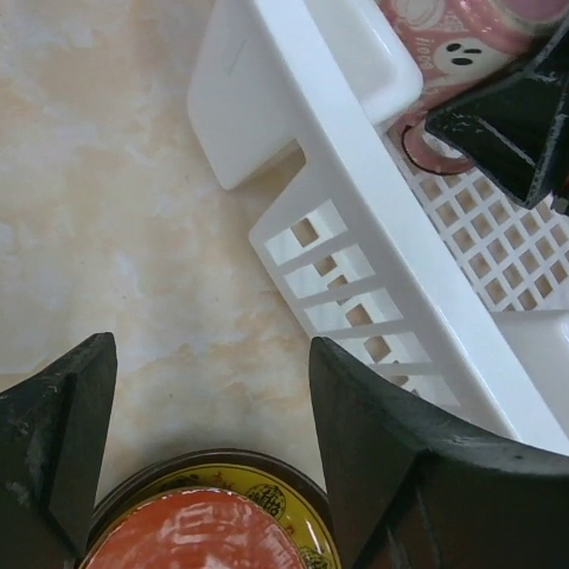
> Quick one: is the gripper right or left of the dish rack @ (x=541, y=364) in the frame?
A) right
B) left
B) left
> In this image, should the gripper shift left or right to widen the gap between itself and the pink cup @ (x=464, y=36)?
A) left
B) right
A) left
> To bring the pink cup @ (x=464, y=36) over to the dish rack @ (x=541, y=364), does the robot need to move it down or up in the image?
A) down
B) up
A) down
